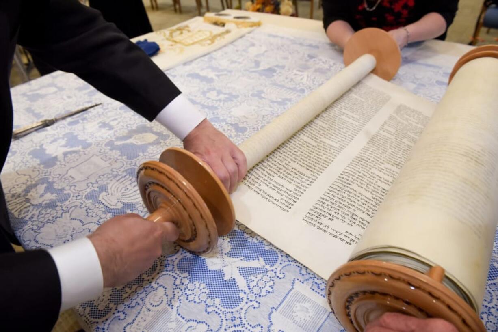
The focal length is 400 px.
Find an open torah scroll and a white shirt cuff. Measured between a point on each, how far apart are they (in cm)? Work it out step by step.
Open torah scroll: at (333, 174), depth ≈ 84.6 cm
White shirt cuff: at (78, 272), depth ≈ 53.5 cm
Offset across the image ≈ 42.9 cm
Depth offset = 84.6 − 53.5 = 31.1 cm
Straight-line distance = √(offset across the image² + depth offset²) = √(42.9² + 31.1²) = 53.0 cm
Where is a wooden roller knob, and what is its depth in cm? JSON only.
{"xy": [187, 198], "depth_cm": 61.2}
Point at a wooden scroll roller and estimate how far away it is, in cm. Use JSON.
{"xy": [202, 187], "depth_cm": 65.0}
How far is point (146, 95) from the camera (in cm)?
82.7
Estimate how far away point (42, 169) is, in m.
0.929
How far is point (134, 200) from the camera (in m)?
0.836
